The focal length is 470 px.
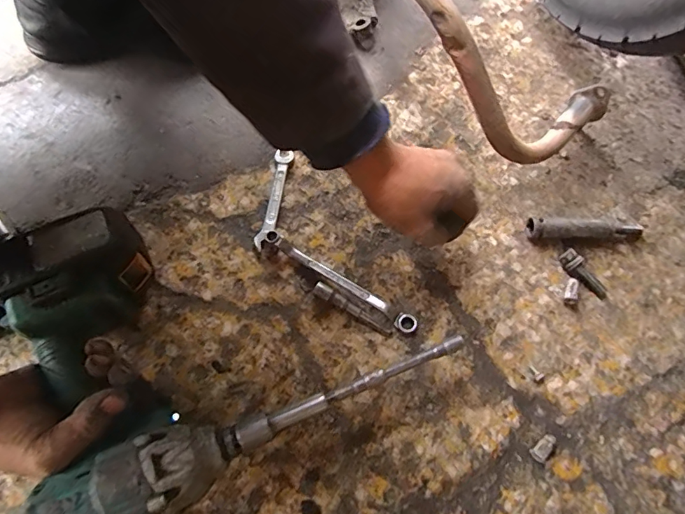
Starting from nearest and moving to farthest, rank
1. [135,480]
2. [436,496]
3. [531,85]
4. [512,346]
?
[135,480], [436,496], [512,346], [531,85]

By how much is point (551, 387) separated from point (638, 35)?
1.132 ft

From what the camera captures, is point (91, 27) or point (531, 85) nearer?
point (91, 27)

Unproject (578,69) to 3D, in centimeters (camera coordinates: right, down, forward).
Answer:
(28.5, -22.8, 56.9)

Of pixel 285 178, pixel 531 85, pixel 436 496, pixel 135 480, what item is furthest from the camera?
pixel 531 85

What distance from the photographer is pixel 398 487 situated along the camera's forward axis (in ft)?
1.295

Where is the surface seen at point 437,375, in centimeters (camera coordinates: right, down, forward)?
(8.6, 10.8, 42.9)

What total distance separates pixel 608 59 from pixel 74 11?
1.957ft

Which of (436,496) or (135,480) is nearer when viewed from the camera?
(135,480)

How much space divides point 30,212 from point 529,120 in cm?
53.9

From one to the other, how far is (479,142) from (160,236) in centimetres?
35.3

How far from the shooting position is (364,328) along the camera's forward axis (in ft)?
1.447

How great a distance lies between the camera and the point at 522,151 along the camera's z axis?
1.511 feet

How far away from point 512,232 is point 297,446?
0.296 m

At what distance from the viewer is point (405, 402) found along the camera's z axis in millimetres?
419

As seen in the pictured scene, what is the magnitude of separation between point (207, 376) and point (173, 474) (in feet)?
0.405

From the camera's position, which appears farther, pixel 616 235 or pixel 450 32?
pixel 616 235

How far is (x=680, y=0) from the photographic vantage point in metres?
0.402

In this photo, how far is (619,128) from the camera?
53.9 centimetres

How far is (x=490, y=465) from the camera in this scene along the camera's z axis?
0.406 m

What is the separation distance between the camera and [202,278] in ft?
1.484

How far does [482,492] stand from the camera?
39.9cm

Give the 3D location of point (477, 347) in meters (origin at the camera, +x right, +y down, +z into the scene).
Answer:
(0.126, 0.085, 0.441)
